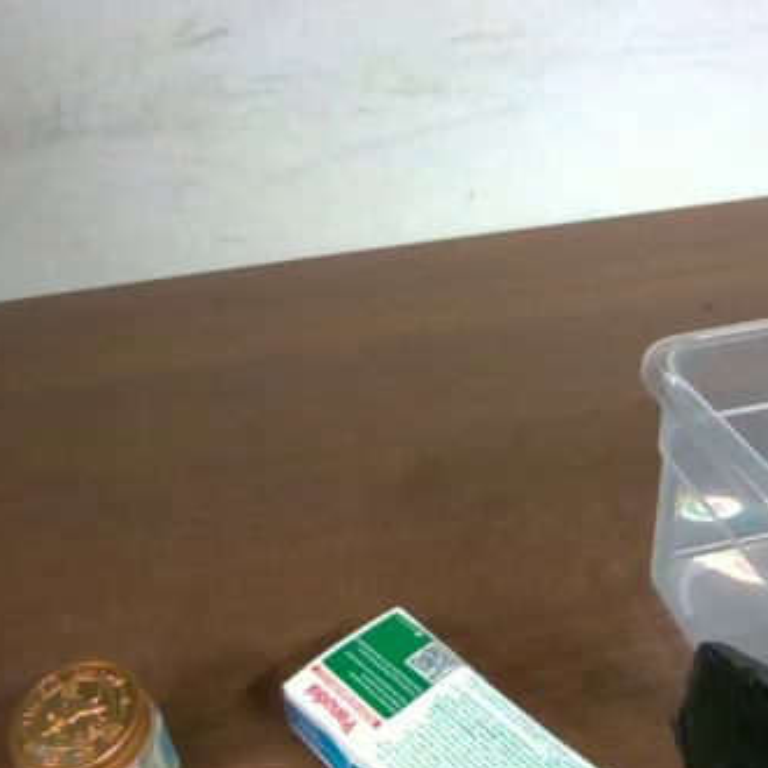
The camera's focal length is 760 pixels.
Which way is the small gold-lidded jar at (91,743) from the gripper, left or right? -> left
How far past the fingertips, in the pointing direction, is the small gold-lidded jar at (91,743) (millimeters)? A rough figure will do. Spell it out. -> seventy-eight millimetres
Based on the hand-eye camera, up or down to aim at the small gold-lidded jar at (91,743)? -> down
